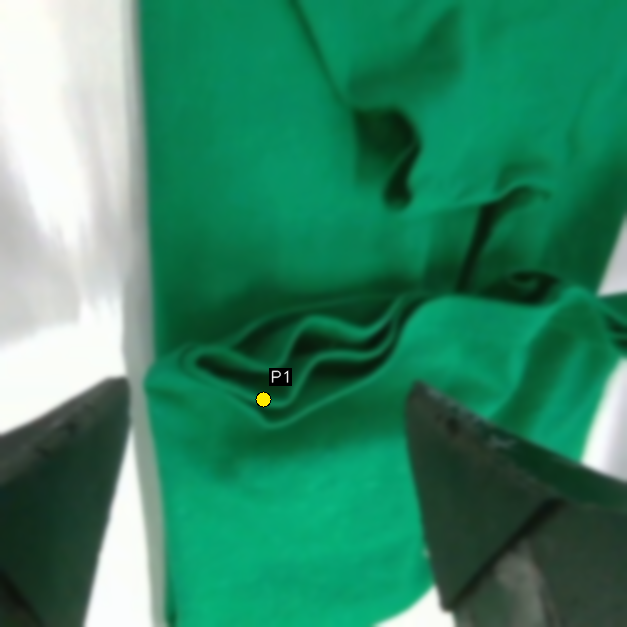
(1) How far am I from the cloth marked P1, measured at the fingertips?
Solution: The gap is 3.1cm.
